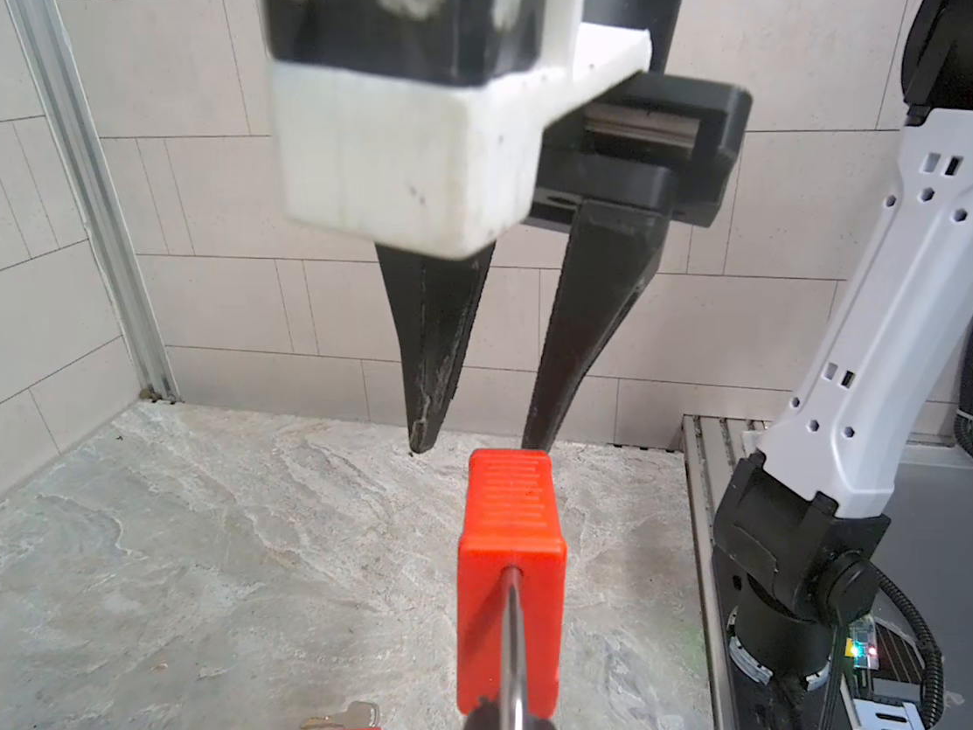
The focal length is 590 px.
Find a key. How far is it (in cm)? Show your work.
Pixel: (358, 718)
Opposite edges: (311, 716), (378, 715)
Size in pixels = sqrt((378 - 311)**2 + (716 - 715)**2) = 67 px
True size ~ 4.7 cm
Distance = focal length * true size / size in pixels = 590 * 4.7 / 67 = 41.4 cm
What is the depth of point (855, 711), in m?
0.39
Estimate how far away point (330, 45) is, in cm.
6.9
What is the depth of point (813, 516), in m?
0.34
